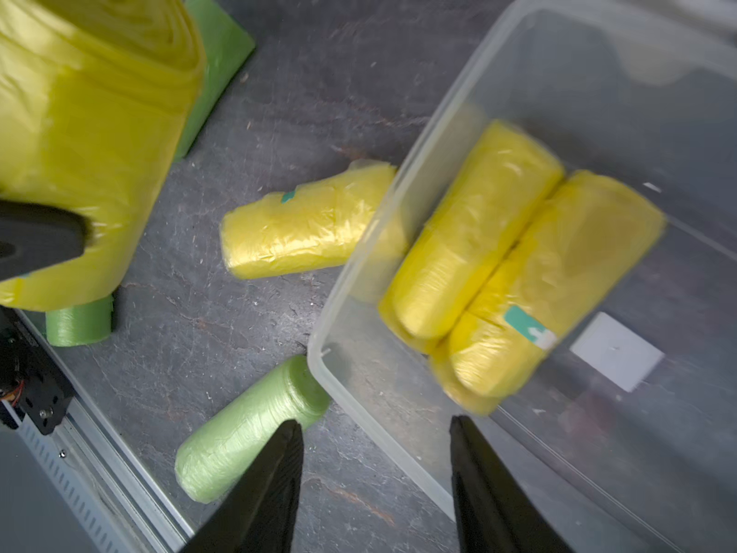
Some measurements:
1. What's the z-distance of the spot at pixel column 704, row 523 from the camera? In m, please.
0.189 m
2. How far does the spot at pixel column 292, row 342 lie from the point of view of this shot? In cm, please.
27.6 cm
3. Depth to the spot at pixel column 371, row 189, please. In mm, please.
194 mm
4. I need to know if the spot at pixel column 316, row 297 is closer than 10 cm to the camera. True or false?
false
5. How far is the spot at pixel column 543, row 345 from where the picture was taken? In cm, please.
16.8 cm
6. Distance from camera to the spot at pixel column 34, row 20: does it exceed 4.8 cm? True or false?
true
